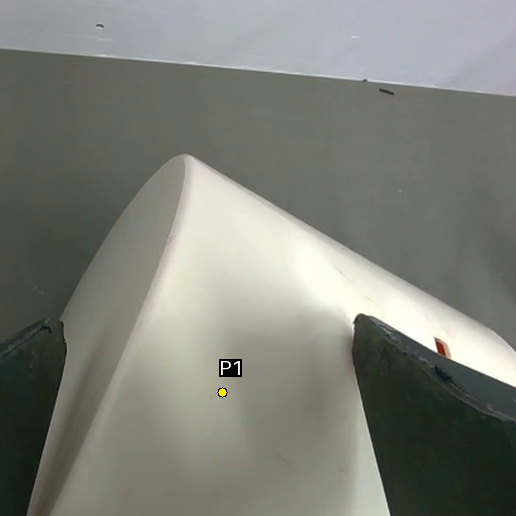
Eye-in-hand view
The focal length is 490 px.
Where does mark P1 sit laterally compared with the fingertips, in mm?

4 mm to the right.

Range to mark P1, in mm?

123 mm.

